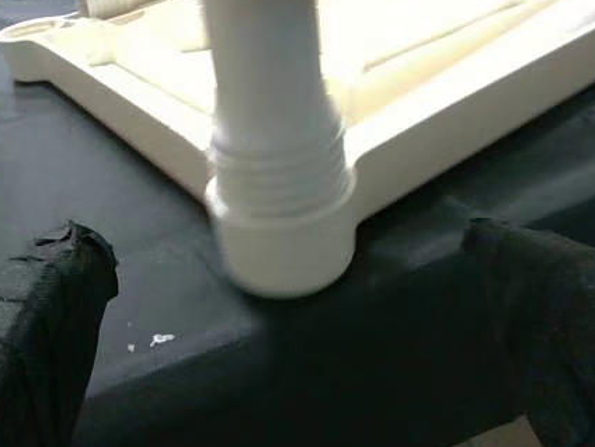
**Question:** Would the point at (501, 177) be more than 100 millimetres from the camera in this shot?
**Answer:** Yes

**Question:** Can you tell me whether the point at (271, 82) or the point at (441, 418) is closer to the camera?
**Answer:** The point at (271, 82)

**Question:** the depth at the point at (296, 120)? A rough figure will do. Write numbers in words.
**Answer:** One hundred forty-seven millimetres

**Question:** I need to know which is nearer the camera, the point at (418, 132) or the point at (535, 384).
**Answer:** The point at (535, 384)

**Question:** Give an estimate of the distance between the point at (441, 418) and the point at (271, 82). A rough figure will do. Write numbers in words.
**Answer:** One hundred forty-nine millimetres

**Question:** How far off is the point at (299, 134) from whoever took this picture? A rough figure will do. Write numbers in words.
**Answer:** One hundred forty-nine millimetres

